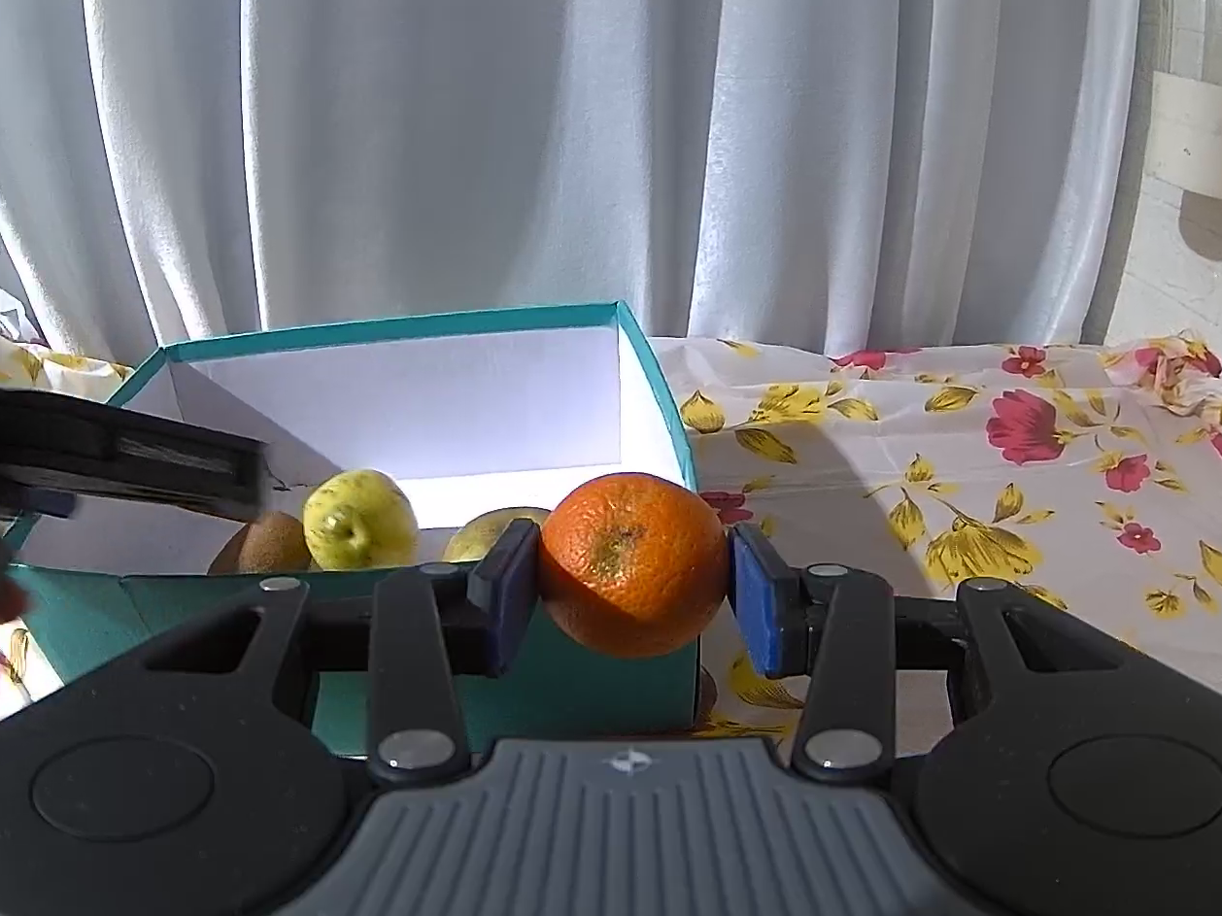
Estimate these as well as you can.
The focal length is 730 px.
In terms of depth, which comes first from the camera: the teal box or the orange?
Answer:
The orange.
